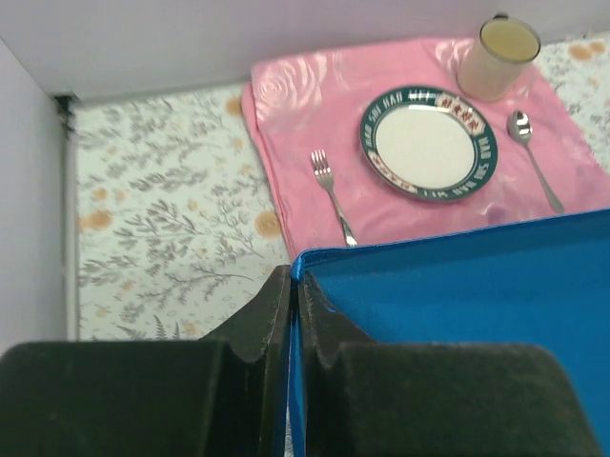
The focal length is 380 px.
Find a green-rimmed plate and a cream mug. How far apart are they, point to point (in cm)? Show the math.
Green-rimmed plate: at (429, 143), depth ≈ 54.8 cm
Cream mug: at (498, 57), depth ≈ 52.1 cm
Offset in the image plane ≈ 14.6 cm
Depth offset = 54.8 - 52.1 = 2.7 cm
Distance = sqrt(offset in the image plane^2 + depth offset^2) = sqrt(14.6^2 + 2.7^2) = 14.8 cm
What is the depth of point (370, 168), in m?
0.525
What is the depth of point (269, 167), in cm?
51.4
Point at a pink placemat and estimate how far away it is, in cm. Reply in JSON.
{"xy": [314, 105], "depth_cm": 56.0}
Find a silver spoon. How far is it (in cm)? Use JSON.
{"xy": [534, 158], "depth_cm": 55.3}
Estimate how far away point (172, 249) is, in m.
0.474
